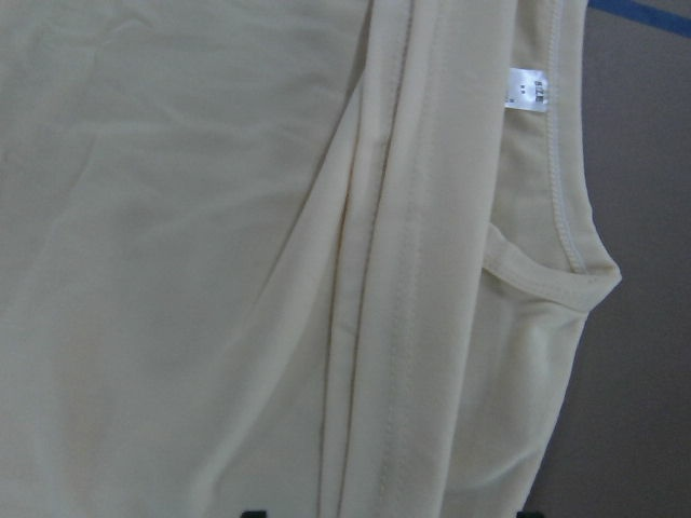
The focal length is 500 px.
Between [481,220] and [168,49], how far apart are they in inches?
5.94

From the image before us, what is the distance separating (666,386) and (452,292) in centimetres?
9.7

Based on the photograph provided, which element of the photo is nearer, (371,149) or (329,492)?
(329,492)

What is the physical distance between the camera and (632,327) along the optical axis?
208mm

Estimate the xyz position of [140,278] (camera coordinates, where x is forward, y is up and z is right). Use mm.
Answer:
(195, -8, -80)

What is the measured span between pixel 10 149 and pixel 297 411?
156 millimetres

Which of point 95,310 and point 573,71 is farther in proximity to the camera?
point 573,71

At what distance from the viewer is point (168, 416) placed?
18.5cm

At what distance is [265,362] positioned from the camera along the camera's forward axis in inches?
7.59

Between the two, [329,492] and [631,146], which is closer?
[329,492]

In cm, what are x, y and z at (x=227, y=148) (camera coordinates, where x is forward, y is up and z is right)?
(20.7, 4.5, -5.0)

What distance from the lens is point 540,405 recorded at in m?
0.197

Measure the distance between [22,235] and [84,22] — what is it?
9.6 cm

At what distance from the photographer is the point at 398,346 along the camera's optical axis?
19.8 centimetres

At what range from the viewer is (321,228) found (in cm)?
20.3

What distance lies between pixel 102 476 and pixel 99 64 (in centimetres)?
16.4

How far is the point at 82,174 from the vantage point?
201 mm

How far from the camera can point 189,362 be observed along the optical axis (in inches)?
7.49

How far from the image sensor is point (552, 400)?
19.7 cm

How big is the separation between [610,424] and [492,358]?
54 millimetres

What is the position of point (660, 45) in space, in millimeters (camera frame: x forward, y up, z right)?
(231, 98, 146)
